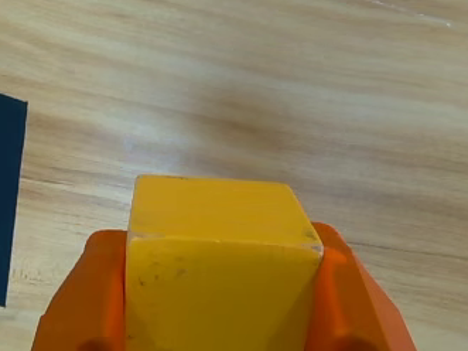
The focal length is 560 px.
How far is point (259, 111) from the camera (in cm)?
23.7
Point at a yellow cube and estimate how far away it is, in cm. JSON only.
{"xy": [224, 254], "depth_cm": 12.1}
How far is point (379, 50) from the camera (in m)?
0.226
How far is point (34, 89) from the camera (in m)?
0.243
